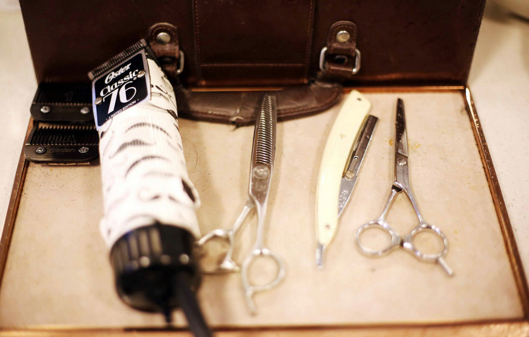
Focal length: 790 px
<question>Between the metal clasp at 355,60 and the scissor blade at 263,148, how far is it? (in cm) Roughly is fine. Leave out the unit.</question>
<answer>11</answer>
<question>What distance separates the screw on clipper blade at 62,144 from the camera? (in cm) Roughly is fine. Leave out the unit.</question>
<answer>56</answer>
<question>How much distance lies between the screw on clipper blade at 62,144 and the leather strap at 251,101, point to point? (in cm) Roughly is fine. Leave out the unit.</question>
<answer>14</answer>
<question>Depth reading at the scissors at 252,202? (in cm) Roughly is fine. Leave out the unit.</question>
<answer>52</answer>
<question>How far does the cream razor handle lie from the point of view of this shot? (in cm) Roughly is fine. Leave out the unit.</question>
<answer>54</answer>
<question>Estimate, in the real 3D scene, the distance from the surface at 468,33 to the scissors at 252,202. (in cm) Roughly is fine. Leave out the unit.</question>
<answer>21</answer>
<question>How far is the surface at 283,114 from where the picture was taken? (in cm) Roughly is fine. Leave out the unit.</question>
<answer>58</answer>
